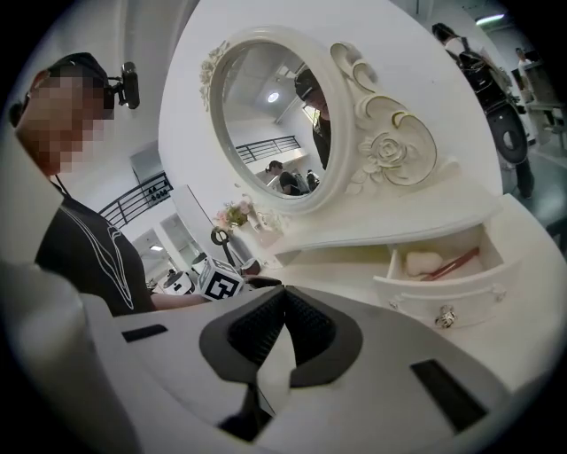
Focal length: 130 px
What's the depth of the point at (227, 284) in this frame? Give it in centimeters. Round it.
Estimated at 23 centimeters.
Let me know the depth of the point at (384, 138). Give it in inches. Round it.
About 7 inches.
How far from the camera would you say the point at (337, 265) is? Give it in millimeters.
That's 339 millimeters.
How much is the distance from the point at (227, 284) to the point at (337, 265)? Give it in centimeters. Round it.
27 centimeters
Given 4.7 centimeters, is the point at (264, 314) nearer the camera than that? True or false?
False
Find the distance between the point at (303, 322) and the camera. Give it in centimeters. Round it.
Depth: 8 centimeters.
